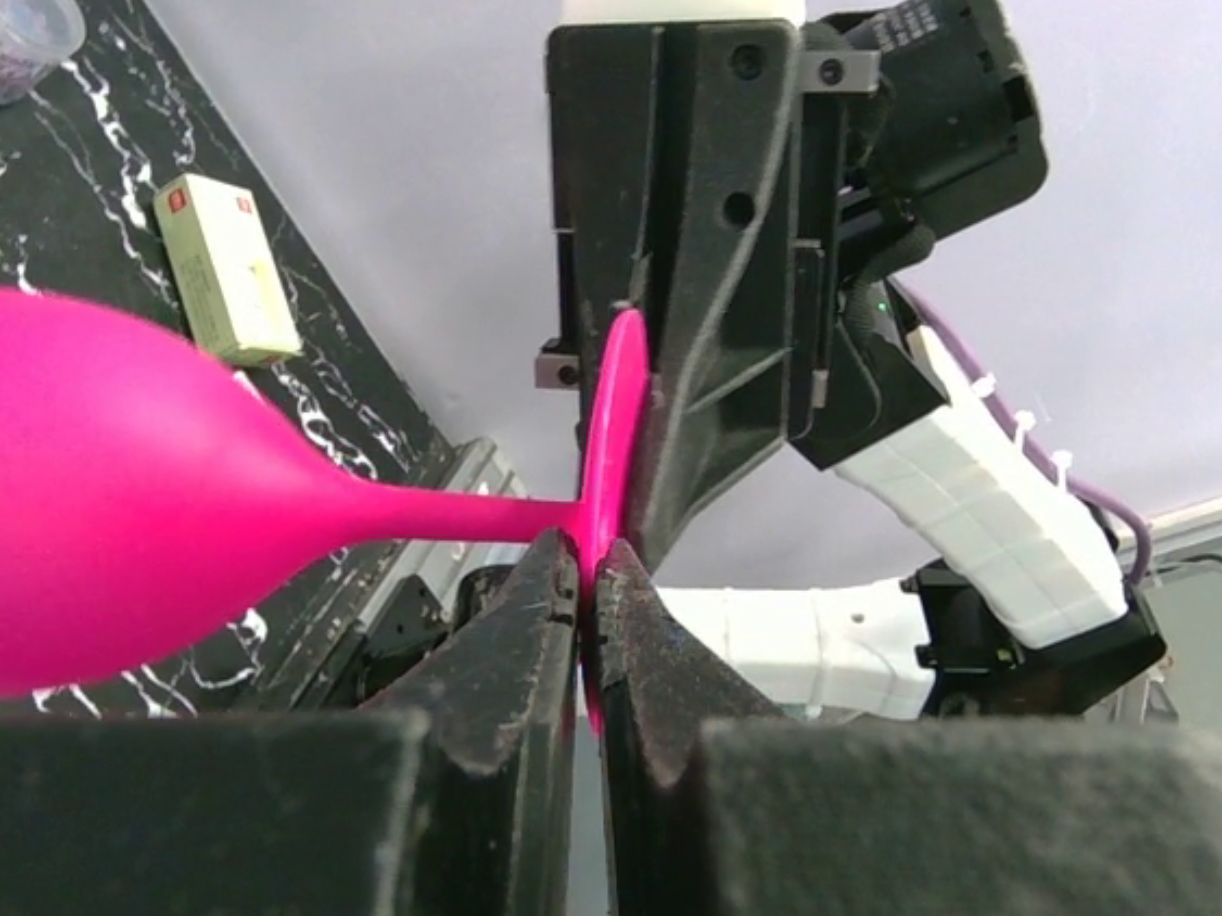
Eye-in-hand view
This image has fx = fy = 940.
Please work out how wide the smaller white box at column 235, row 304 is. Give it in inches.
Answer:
About 2.3 inches across.
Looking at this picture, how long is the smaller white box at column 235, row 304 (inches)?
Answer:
It measures roughly 4.7 inches.
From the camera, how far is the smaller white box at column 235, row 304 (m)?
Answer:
It's about 0.551 meters away.
